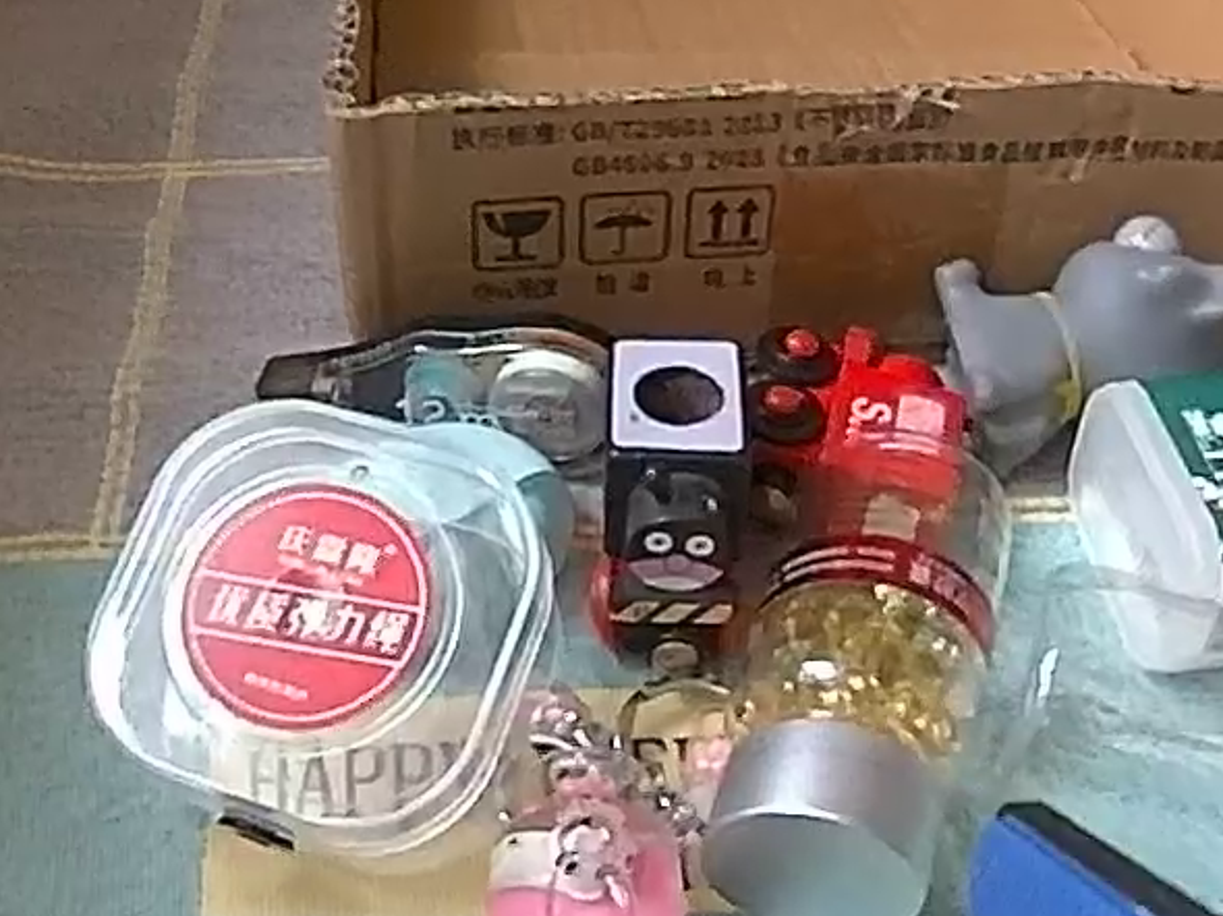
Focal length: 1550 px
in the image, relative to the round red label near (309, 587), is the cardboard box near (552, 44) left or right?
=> Right.
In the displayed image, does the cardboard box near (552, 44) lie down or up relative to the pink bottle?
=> Up.
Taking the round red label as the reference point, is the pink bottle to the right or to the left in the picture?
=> Right.
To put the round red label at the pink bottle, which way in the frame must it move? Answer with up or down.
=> Down.
